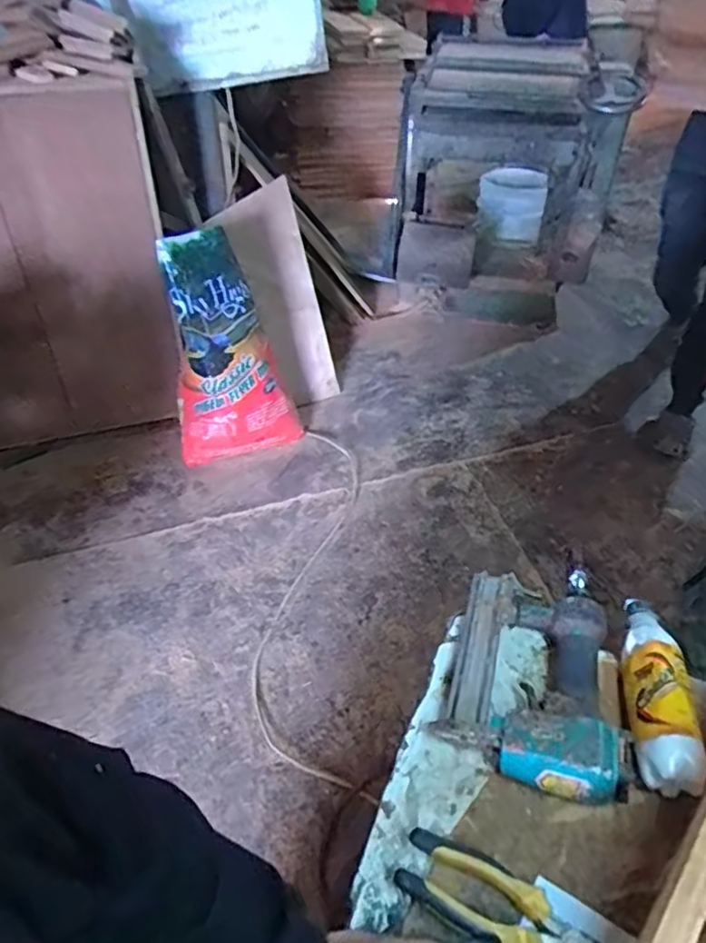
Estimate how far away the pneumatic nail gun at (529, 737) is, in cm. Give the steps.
Opposite edges: (578, 565), (578, 802)
Physical size ≈ 23.5 cm
Size in the image = 802 − 565 = 237 px
Focal length ≈ 640 px
Depth = focal length × physical size ÷ size in the image = 640 × 23.5 ÷ 237 = 63.5 cm
